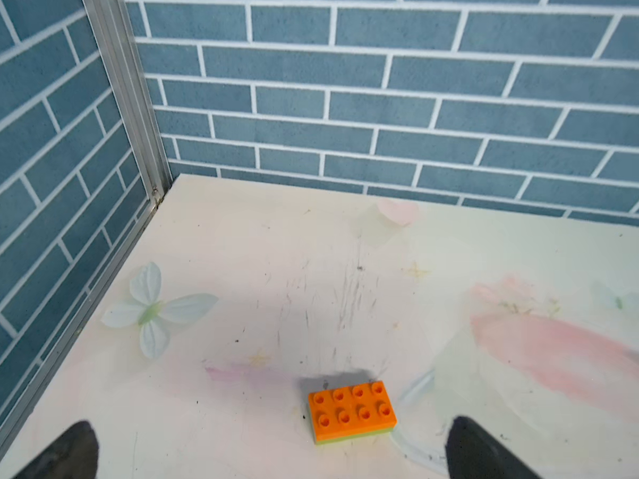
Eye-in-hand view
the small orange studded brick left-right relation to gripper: Right.
